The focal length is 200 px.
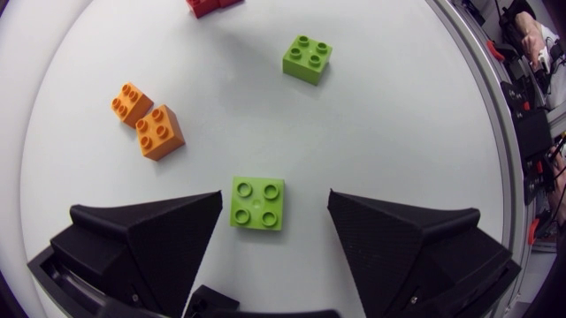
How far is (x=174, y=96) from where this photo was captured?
16.1cm

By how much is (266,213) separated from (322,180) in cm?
4.7

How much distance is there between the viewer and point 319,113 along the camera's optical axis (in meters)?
0.150

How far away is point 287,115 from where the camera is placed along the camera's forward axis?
15.1cm

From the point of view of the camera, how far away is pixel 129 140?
0.151m

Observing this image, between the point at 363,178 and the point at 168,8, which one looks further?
the point at 168,8

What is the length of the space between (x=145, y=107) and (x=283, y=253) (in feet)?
0.547

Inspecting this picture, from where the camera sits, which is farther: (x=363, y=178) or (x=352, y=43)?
(x=352, y=43)

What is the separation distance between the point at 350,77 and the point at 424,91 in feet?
0.277

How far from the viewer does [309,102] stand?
0.153 metres

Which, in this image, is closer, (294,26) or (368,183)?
(368,183)

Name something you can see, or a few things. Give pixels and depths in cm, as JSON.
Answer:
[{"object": "worktop", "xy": [399, 115], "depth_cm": 14.8}, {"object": "green brick", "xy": [257, 203], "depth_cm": 11.4}]

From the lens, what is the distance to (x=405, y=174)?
0.134m

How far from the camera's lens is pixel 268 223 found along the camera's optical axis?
10.8cm

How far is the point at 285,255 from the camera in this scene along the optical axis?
0.401 ft

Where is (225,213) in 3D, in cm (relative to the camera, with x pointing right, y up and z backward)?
(-3.3, -4.9, -13.2)

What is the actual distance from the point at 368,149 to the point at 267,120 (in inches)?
3.15

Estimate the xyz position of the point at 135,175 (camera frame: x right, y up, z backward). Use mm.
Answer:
(-119, -27, -142)
